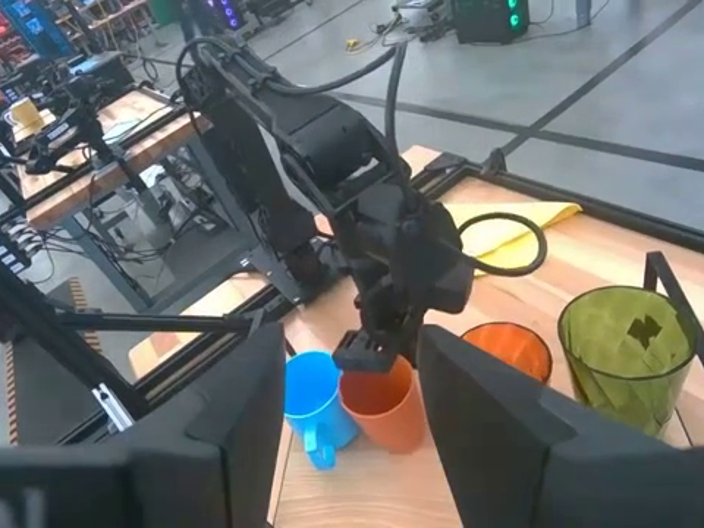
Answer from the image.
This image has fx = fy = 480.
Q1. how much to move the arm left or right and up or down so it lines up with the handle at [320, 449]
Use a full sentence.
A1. You point straight at the handle at [320, 449] after moving 0.007 meters to the left and 0.310 meters down.

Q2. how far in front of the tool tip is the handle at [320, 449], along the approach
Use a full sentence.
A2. Along where the gripper points, the separation between its tips and the handle at [320, 449] is 0.316 meters.

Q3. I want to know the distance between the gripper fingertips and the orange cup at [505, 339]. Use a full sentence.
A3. The gap from the gripper tips to the orange cup at [505, 339] is around 0.394 meters.

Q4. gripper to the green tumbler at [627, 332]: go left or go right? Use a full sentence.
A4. To bring the tool in line with the green tumbler at [627, 332], nudge it right.

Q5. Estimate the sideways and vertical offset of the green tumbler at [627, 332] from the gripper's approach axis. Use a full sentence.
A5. It's 0.245 meters to the right and 0.135 meters down in the gripper's frame.

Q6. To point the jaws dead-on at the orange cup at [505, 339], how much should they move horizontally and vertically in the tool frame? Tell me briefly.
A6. Shift 0.169 meters to the right and 0.173 meters down.

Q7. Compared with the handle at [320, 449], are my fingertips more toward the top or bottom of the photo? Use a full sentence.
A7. The fingertips are closer to the top edge than the handle at [320, 449].

